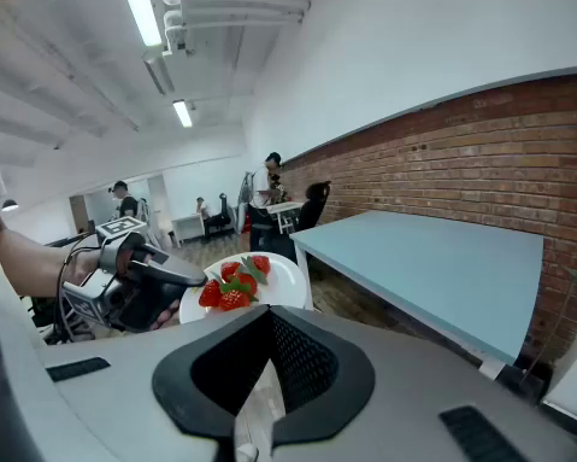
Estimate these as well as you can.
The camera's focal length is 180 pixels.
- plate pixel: (287, 282)
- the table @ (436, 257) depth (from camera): 0.6 m
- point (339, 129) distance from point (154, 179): 4.8 m
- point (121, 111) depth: 2.3 m
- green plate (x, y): no green plate in view
